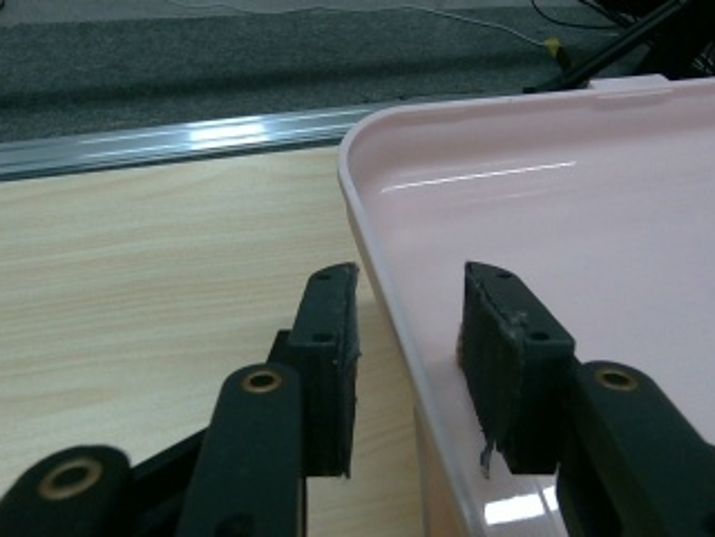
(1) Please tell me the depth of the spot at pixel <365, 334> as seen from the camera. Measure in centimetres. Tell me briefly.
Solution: The spot at pixel <365, 334> has a depth from the camera of 21.8 centimetres.
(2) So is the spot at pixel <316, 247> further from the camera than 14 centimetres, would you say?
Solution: yes
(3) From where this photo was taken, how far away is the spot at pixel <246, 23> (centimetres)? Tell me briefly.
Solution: The spot at pixel <246, 23> has a depth from the camera of 130.0 centimetres.
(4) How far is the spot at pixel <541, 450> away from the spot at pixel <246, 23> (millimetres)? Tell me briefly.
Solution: Straight-line distance, the spot at pixel <541, 450> to the spot at pixel <246, 23>: 1440 millimetres.
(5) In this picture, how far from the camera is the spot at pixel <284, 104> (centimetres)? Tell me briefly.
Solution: Relative to the camera, the spot at pixel <284, 104> sits at a depth of 116.9 centimetres.
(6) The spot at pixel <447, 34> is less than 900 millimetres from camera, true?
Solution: no
